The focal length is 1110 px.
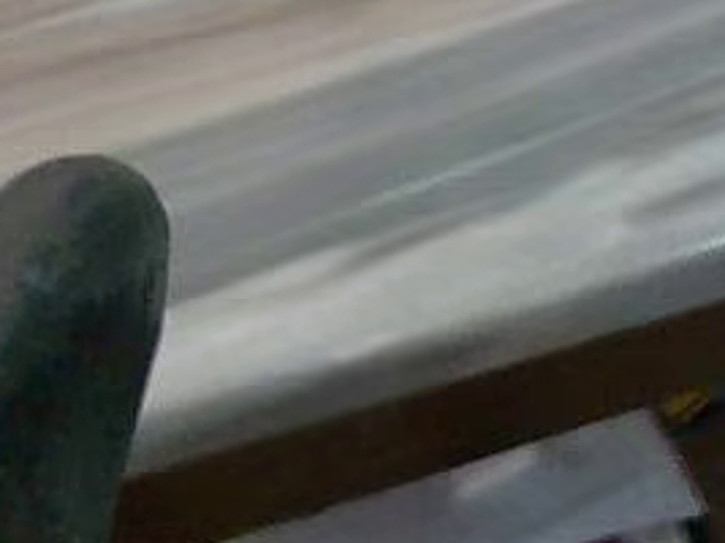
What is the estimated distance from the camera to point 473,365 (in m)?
0.21

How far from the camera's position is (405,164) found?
0.25 metres

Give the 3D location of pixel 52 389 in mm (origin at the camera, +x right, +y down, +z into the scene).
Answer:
(-20, 8, 76)

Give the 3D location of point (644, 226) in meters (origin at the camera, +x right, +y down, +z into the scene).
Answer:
(0.059, -0.009, 0.226)

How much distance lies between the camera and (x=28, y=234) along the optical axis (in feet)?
0.28

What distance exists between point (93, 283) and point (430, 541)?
0.67 metres

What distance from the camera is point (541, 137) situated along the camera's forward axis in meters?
0.25

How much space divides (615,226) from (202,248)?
8.5 centimetres

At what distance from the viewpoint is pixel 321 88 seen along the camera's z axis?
0.901ft

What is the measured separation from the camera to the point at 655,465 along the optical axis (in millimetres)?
750

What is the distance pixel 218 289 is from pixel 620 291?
0.08 m

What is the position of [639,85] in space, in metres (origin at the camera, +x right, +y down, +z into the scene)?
(0.068, -0.046, 0.265)

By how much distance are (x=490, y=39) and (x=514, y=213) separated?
0.242ft

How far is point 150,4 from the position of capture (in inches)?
12.44

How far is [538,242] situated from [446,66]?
7.2 centimetres

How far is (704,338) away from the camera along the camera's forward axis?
0.755ft

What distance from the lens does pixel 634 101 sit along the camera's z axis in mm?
260
